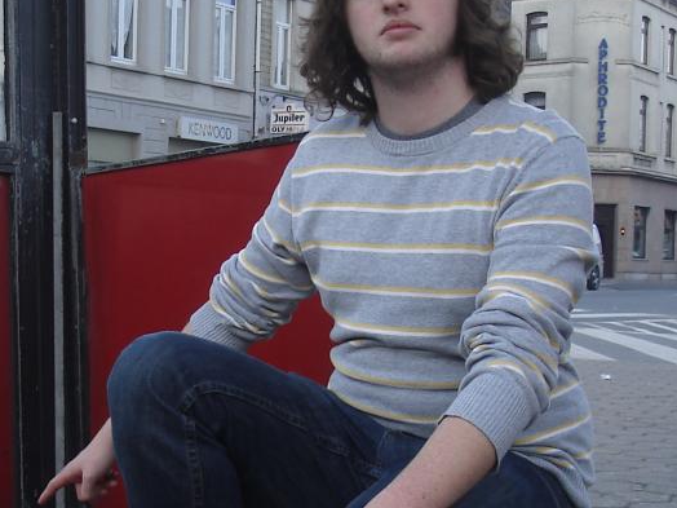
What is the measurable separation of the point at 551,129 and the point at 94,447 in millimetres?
962

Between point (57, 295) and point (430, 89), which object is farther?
point (57, 295)

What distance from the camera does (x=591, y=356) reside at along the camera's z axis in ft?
49.3

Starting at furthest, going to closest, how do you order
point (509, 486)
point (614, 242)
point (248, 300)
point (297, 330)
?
point (614, 242) > point (297, 330) > point (248, 300) > point (509, 486)

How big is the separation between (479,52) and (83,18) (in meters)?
1.73

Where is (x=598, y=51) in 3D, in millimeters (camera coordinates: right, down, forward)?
(8953, -6971, 52282)

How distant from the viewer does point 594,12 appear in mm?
52132

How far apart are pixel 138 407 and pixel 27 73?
1779mm

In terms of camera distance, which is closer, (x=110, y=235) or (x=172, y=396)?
(x=172, y=396)

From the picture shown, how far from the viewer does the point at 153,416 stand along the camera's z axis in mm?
2358

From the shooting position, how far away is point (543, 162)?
2.43 metres

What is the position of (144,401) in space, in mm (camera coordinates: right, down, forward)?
(-314, 238, 2360)

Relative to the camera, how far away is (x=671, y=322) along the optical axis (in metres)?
23.0

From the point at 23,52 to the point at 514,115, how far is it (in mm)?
1802

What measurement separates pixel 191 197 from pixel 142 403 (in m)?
1.40

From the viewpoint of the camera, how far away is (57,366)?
12.7ft

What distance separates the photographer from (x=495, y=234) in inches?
95.6

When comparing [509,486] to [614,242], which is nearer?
[509,486]

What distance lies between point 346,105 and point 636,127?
53278 millimetres

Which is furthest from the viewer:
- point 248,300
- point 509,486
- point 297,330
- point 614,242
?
point 614,242

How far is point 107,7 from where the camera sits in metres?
4.08

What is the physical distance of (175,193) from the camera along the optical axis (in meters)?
3.74

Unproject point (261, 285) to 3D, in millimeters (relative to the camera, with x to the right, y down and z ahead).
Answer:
(-143, 58, 2746)
